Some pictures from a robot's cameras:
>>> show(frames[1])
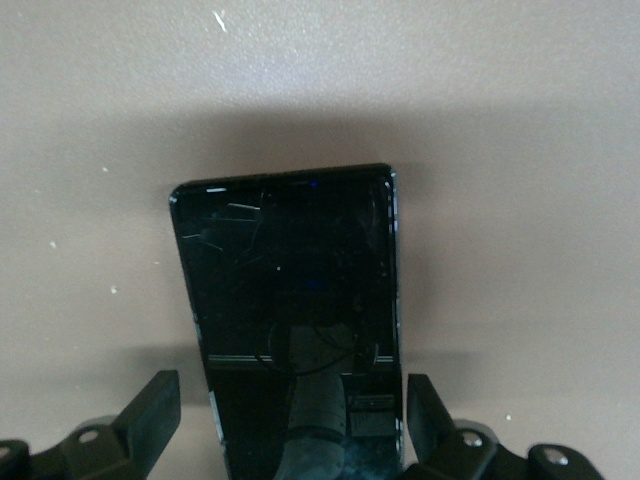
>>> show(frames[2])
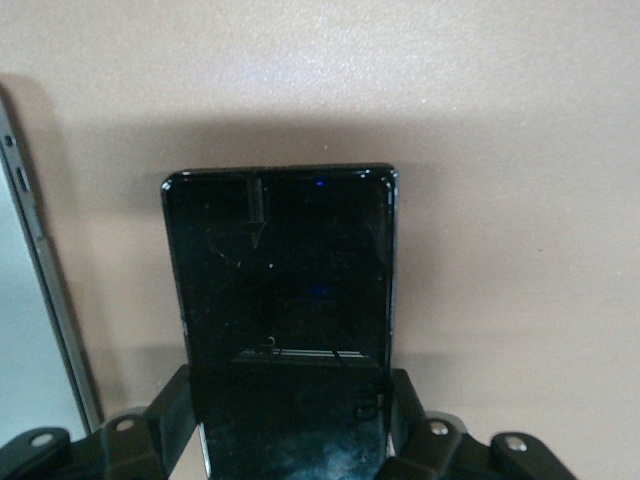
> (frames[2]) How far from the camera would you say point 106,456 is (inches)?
~3.9in.
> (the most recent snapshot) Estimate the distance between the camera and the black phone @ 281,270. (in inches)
~4.6in.
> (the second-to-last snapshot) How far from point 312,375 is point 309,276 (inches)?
~1.4in.
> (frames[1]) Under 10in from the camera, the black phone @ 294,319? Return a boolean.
True
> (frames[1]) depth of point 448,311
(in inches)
~5.7in.
